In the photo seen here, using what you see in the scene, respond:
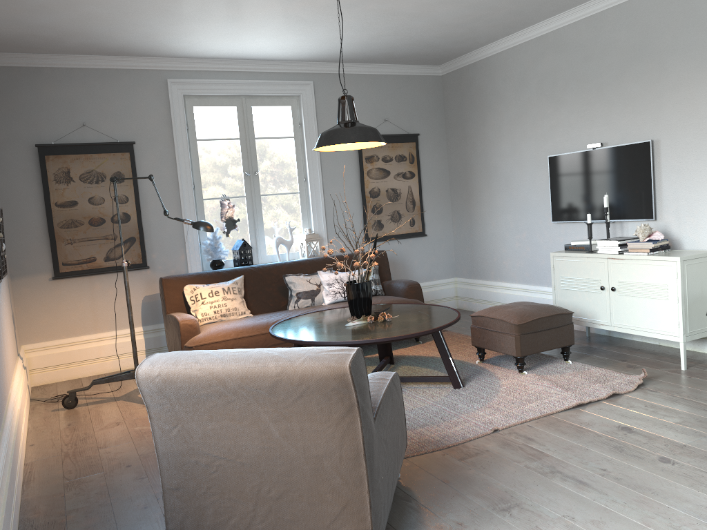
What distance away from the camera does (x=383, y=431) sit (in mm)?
2266

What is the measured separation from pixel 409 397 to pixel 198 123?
11.0 feet

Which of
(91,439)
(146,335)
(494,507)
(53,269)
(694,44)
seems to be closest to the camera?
(494,507)

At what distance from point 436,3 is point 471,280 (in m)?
3.16

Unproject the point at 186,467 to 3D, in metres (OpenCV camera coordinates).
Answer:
(-0.60, 0.74, 2.19)

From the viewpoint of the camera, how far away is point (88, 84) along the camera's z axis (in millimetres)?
5275

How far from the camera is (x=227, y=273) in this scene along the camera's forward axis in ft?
17.3

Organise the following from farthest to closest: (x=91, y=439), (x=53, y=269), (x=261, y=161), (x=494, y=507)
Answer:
(x=261, y=161), (x=53, y=269), (x=91, y=439), (x=494, y=507)

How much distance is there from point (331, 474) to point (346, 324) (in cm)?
198

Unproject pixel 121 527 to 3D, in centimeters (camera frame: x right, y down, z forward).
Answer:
(-98, 113, 259)

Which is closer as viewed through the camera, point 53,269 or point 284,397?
point 284,397

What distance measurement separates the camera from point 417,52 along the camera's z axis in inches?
239

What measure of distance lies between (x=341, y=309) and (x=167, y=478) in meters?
2.59

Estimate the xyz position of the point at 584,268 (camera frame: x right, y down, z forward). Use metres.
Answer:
(1.77, 0.06, 4.70)

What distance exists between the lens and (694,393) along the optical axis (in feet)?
11.8

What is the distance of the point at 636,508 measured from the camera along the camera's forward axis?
238 cm

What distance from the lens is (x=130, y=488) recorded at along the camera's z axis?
2963mm

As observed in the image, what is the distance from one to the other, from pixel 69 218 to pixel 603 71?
460 centimetres

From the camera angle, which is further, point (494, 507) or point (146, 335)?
point (146, 335)

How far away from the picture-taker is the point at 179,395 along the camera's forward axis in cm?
211

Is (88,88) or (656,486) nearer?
(656,486)

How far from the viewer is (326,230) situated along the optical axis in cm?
633

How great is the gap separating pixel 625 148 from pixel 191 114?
3.79 metres
